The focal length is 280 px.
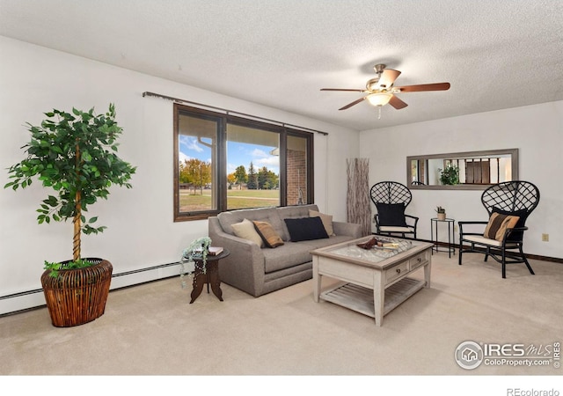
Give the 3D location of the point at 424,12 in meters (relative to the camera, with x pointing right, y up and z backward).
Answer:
(1.09, 1.42, -2.16)

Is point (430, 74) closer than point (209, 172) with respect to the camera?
Yes

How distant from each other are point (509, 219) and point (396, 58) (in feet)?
8.93

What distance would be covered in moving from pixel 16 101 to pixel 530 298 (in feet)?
17.5

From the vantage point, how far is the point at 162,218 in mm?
3541

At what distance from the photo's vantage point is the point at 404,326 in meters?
2.32

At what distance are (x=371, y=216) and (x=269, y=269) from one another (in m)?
3.96

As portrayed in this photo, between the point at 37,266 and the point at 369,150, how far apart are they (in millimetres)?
6065

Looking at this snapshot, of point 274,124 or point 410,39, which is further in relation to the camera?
point 274,124

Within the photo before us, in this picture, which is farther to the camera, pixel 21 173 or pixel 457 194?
pixel 457 194

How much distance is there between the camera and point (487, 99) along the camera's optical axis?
4258mm

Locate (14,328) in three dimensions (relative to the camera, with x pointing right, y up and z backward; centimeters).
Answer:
(-218, -107, -231)

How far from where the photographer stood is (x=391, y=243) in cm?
313

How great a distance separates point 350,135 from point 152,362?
18.9 feet

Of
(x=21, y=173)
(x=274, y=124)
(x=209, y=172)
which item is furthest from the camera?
(x=274, y=124)

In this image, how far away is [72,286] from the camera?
7.41ft

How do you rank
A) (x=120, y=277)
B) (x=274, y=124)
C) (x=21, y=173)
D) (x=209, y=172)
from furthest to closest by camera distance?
(x=274, y=124) > (x=209, y=172) > (x=120, y=277) > (x=21, y=173)

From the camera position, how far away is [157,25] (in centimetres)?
234

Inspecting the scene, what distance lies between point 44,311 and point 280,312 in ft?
7.27

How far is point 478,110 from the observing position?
483cm

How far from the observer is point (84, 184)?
2.38 metres

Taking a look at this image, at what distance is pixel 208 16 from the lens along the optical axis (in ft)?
7.29

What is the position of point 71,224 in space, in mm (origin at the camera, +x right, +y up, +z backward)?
(-2160, -276, -2908)
